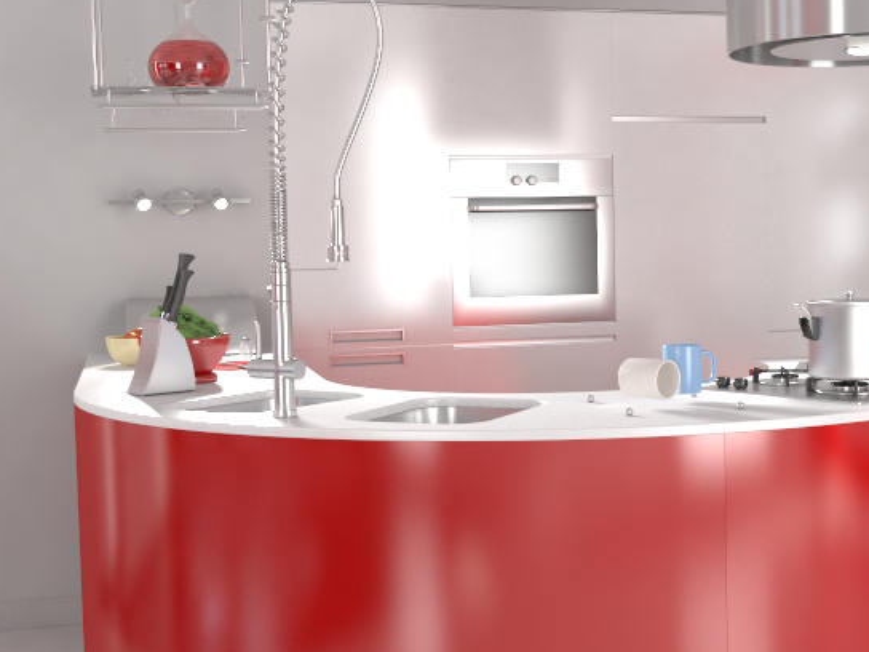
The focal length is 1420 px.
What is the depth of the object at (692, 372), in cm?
299.3
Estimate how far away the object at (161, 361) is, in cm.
336.1
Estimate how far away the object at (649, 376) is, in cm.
288.9
